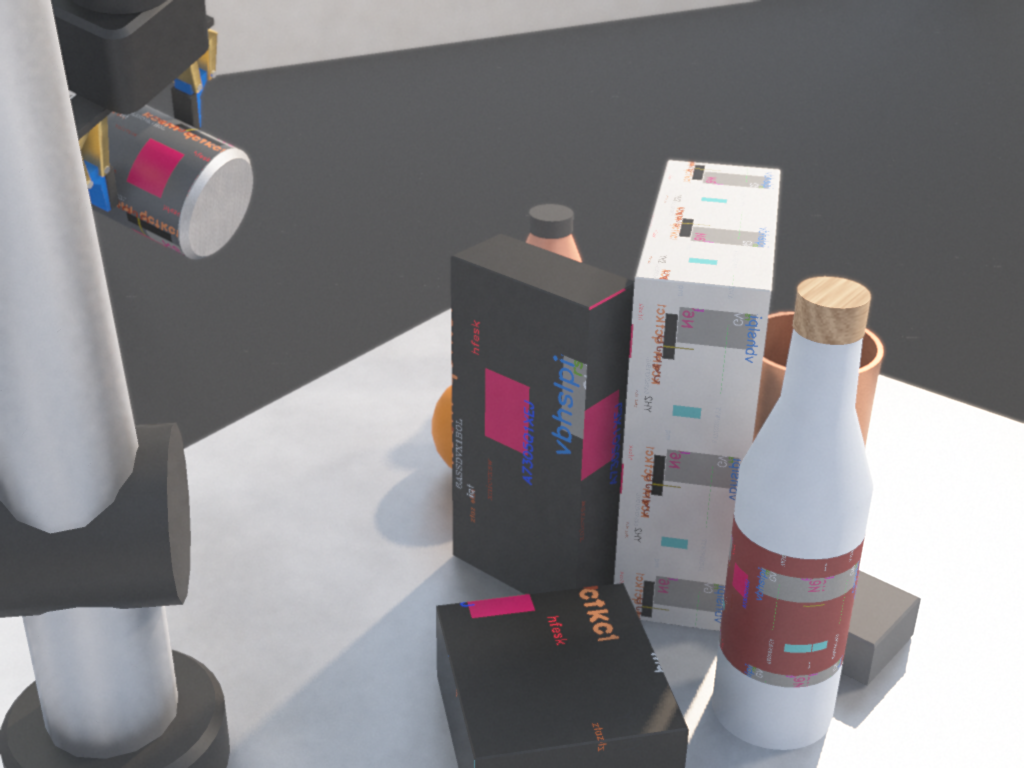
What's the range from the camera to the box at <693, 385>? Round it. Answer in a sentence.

The distance between the camera and the box at <693, 385> comes out to 65 cm.

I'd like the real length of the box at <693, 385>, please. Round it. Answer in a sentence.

In real life, the box at <693, 385> is about 26 cm long.

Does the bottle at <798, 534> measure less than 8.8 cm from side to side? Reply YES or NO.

YES

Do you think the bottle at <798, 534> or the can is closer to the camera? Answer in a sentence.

Of the two, the bottle at <798, 534> and the can, the one nearest the camera is the bottle.

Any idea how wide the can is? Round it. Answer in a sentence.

For the can, the width is 9 cm.

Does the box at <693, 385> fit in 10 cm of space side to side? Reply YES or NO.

YES

